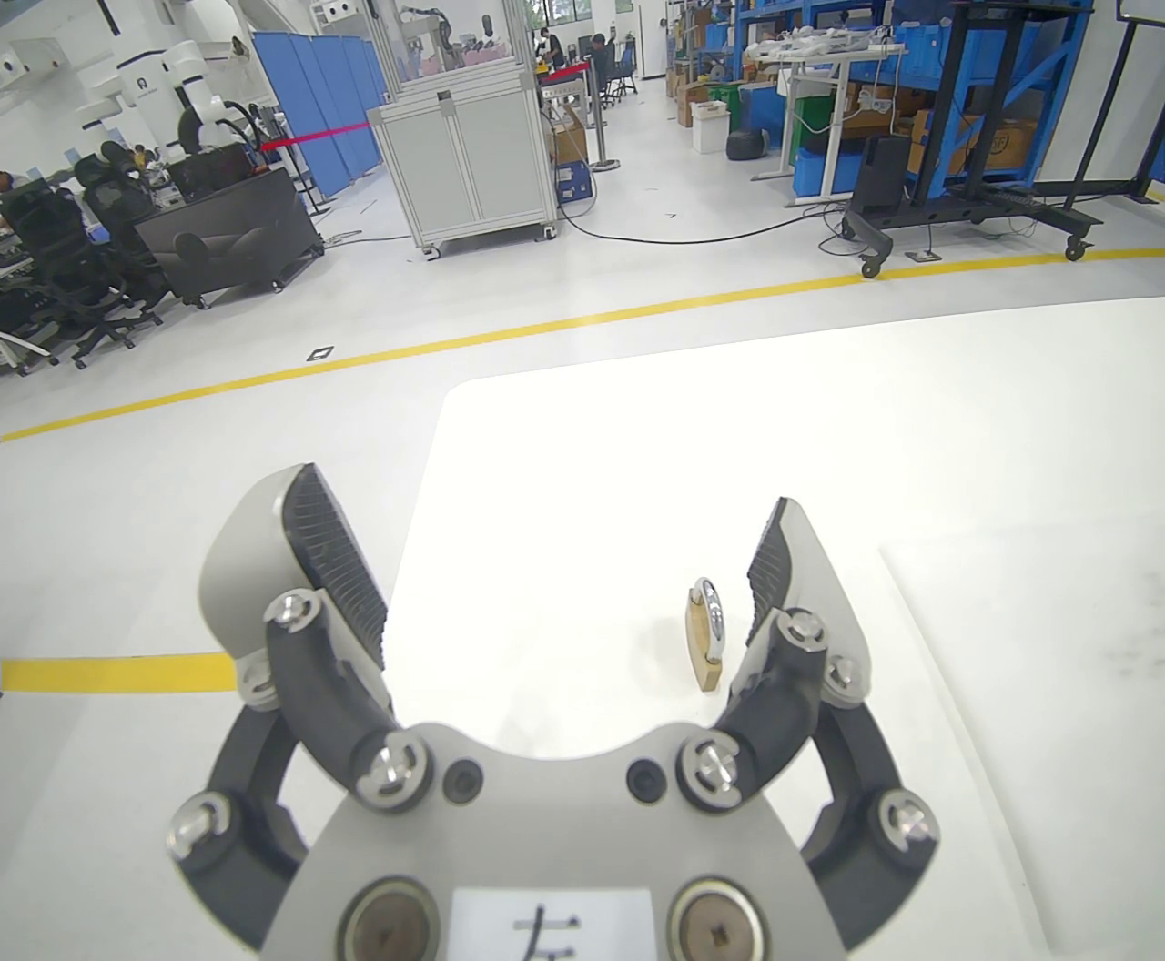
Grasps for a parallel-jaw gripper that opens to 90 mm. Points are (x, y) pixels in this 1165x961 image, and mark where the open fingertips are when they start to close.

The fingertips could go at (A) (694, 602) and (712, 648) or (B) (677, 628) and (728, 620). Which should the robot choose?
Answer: B

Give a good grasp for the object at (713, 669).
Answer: [[674, 639], [738, 632]]

